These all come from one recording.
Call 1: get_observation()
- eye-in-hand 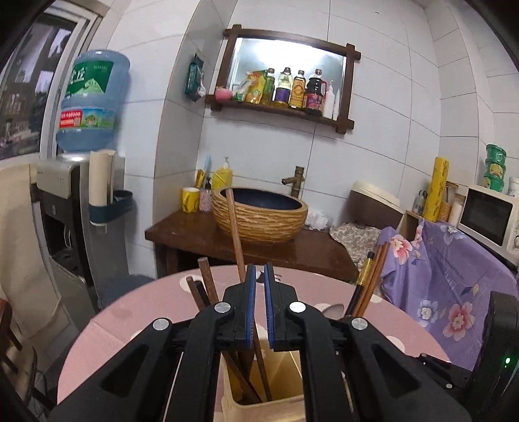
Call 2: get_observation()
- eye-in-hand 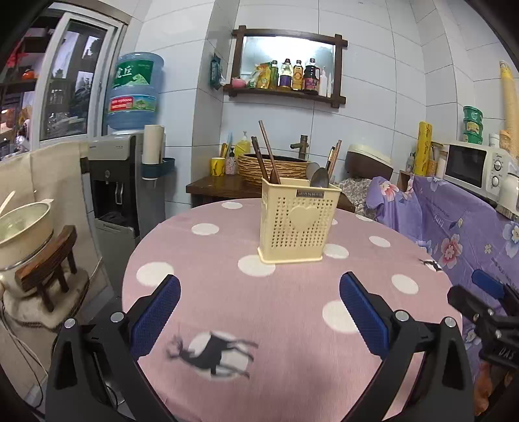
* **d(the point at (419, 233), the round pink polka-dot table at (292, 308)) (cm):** 95
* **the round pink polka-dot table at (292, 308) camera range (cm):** 27
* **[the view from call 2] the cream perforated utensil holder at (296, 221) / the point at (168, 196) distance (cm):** 86
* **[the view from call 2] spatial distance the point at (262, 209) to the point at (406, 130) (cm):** 135
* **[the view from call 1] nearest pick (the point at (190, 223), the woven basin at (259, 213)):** woven basin at (259, 213)
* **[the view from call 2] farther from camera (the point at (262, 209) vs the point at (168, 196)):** point at (168, 196)
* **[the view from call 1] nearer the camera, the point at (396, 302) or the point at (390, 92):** point at (396, 302)
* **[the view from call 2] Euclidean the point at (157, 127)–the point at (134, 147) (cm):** 12
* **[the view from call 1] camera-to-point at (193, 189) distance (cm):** 91
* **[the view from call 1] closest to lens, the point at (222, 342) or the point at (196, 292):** point at (222, 342)
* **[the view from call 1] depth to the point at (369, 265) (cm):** 20
